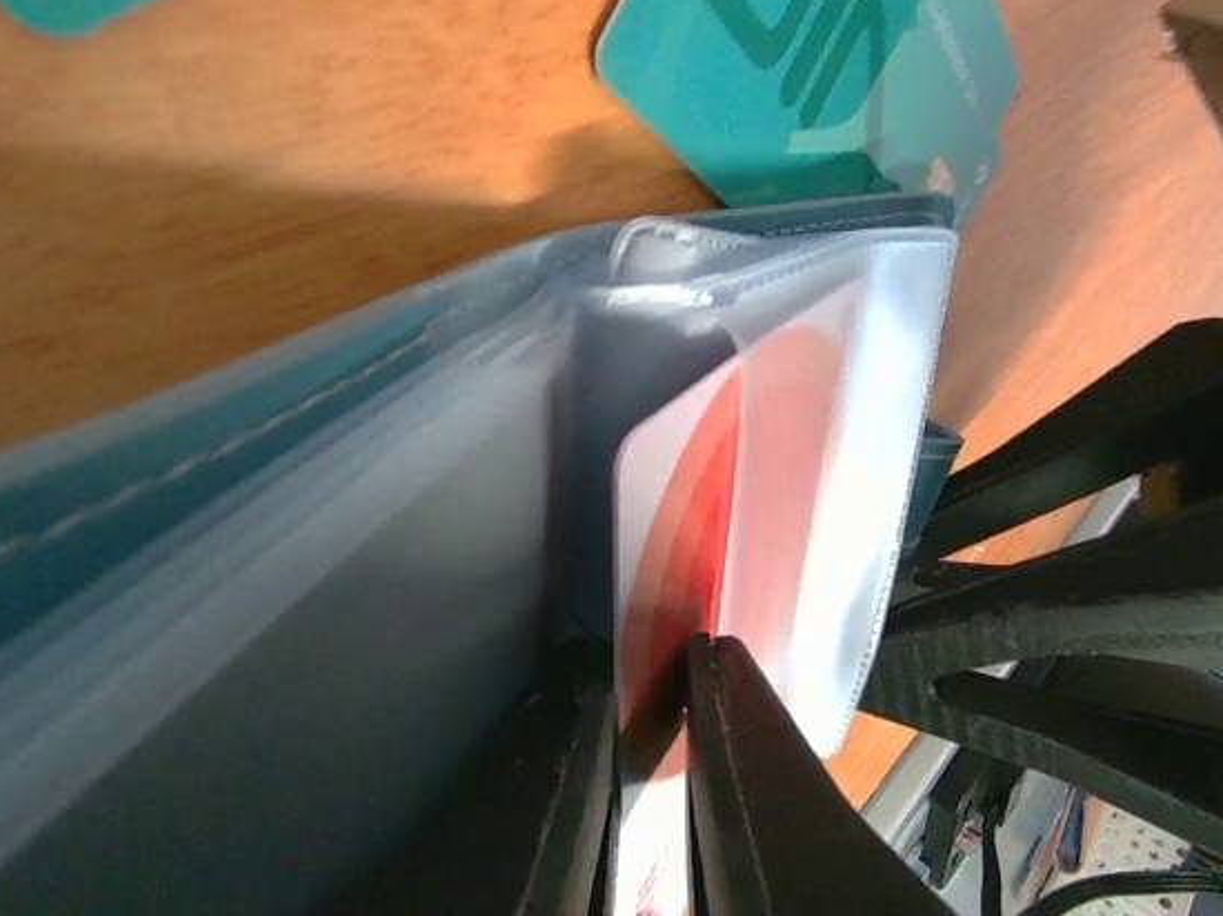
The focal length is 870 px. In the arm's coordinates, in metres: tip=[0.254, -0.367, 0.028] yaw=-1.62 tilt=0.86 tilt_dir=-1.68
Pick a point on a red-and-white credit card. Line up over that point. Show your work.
Red-and-white credit card: at (688, 494)
Going straight down, the gripper lands at: (652, 684)
Gap right in the picture ≈ 0.003 m
Gap up in the picture ≈ 0.025 m
Picture right, in the arm's axes = (cos(yaw), sin(yaw)) = (cos(-1.62), sin(-1.62)) = (-0.049, -0.999)
Picture up, in the arm's axes = (-sin(yaw), cos(yaw)) = (0.999, -0.049)
Move = gap right * picture right + gap up * picture up = 0.003 * (-0.049, -0.999) + 0.025 * (0.999, -0.049) = (0.025, -0.004) m
New position = tip + move = (0.254, -0.367) + (0.025, -0.004) = (0.279, -0.371) m
Length of the move = sqrt(0.025^2 + (-0.004)^2) = 0.025 m
Already lined up (within 0.02 m)? 0.025 >= 0.02, so no
